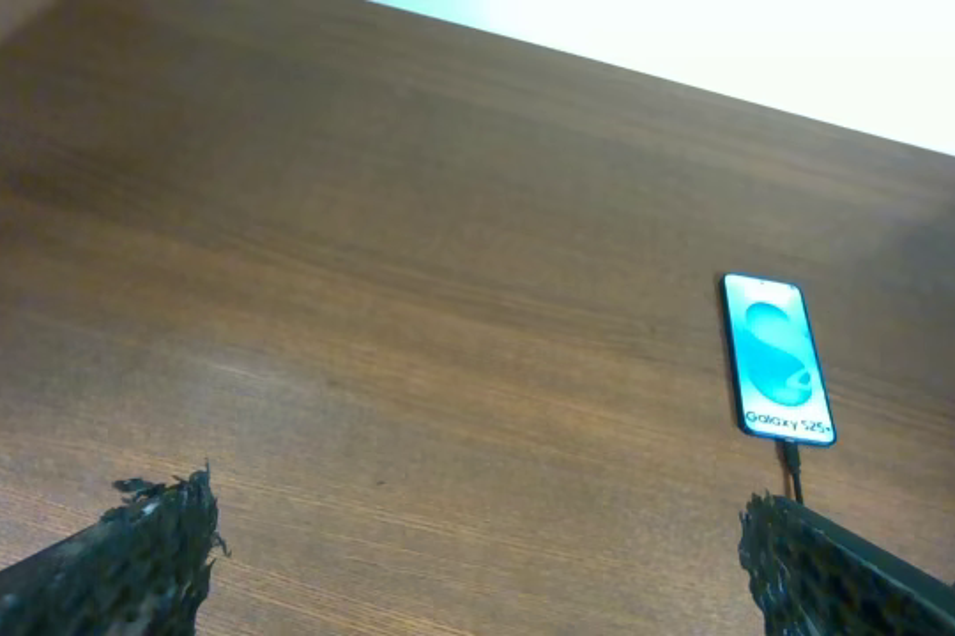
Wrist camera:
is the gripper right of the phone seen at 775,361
no
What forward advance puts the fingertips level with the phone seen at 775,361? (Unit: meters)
0.342 m
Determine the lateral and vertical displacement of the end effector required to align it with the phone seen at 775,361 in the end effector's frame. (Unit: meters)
right: 0.236 m / down: 0.169 m
